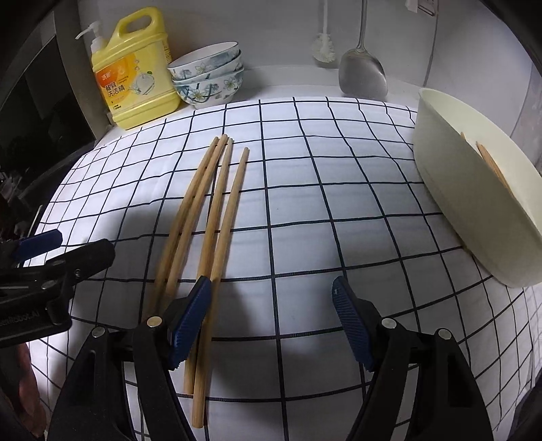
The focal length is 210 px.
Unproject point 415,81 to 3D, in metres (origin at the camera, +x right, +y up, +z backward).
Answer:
(0.344, 0.357, -0.308)

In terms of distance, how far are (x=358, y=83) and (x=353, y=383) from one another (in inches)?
15.30

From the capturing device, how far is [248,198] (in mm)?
168

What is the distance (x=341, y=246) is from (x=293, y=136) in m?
0.141

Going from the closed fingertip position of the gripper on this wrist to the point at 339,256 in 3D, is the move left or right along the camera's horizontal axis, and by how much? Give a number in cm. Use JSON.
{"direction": "right", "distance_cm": 4.5}

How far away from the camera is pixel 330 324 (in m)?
0.112

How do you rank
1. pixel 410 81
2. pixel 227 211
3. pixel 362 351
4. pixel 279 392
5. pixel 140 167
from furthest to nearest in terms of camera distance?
pixel 410 81, pixel 140 167, pixel 227 211, pixel 279 392, pixel 362 351

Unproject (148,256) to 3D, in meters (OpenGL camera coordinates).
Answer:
(-0.096, -0.020, -0.141)

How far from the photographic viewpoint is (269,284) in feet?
0.421

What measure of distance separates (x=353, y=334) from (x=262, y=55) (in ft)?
1.409

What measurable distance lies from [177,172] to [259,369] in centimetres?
19.0

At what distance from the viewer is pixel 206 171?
0.614 ft

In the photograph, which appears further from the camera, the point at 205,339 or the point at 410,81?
the point at 410,81

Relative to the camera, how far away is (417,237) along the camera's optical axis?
14.0 centimetres

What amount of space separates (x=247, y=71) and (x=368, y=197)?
0.331 m

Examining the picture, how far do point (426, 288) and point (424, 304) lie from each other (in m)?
0.012

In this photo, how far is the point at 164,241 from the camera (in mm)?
148

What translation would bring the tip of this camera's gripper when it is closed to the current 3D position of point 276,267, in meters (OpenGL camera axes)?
(0.002, 0.013, -0.005)

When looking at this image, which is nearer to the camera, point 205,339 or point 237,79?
point 205,339

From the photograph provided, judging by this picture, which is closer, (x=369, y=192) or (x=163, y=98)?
(x=369, y=192)

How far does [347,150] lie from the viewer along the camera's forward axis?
0.201 meters

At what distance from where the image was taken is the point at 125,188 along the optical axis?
190mm

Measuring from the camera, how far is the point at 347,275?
0.128 m

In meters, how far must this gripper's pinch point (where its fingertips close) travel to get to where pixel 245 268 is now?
0.023

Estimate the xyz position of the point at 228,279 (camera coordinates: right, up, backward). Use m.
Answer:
(-0.028, -0.031, -0.131)

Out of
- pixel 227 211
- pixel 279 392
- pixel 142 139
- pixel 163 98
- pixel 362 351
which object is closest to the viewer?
pixel 362 351

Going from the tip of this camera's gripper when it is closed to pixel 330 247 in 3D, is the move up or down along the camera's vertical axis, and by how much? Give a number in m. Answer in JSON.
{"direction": "up", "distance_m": 0.025}
